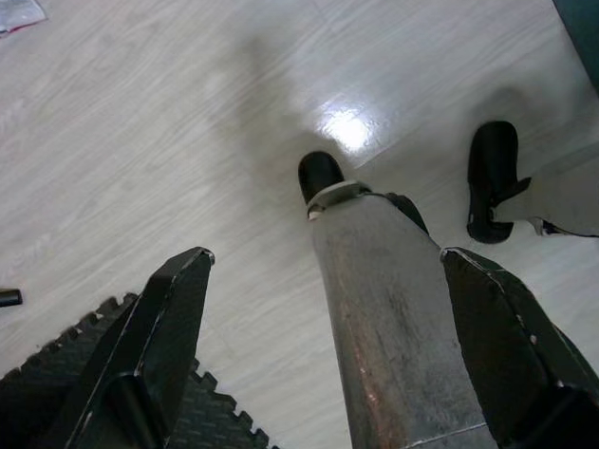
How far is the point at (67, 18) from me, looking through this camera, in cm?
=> Roughly 54.1 cm from the viewpoint.
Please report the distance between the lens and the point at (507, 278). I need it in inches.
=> 3.3 in from the camera.
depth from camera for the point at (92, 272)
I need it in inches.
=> The point at (92, 272) sits about 25.7 in away.
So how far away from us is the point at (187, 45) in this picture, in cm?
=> Maybe 55.1 cm.
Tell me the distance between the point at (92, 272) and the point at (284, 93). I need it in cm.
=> Looks like 43.4 cm.
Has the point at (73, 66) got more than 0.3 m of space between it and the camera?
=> Yes
